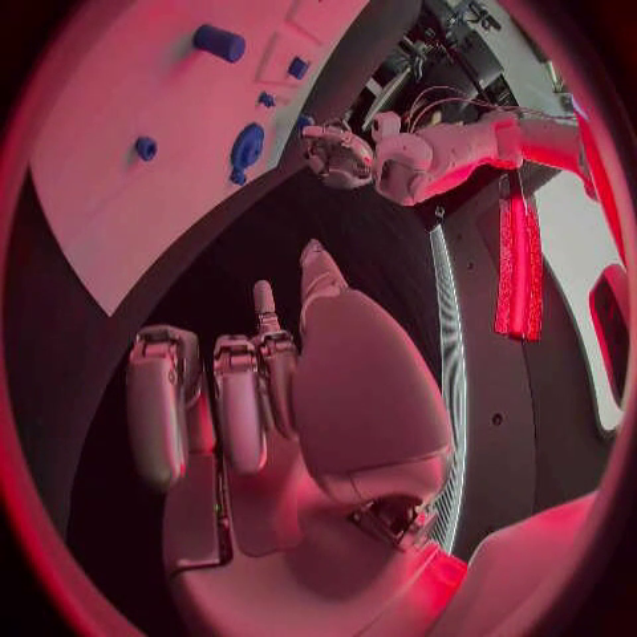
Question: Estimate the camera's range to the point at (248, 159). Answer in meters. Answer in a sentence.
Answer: The range from the camera to the point at (248, 159) is 0.206 meters.

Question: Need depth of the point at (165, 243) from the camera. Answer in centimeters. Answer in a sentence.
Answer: The z-distance from the camera to the point at (165, 243) is 17.3 centimeters.

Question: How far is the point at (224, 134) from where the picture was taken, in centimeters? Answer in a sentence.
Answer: Along the camera's viewing axis, the point at (224, 134) is 15.3 centimeters out.

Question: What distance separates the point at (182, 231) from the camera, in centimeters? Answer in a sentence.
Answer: Relative to the camera, the point at (182, 231) sits at a depth of 19.5 centimeters.

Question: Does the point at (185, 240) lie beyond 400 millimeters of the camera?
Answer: No

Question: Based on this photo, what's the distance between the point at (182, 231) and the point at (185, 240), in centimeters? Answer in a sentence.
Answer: A straight line from the point at (182, 231) to the point at (185, 240) would be 4.0 centimeters long.

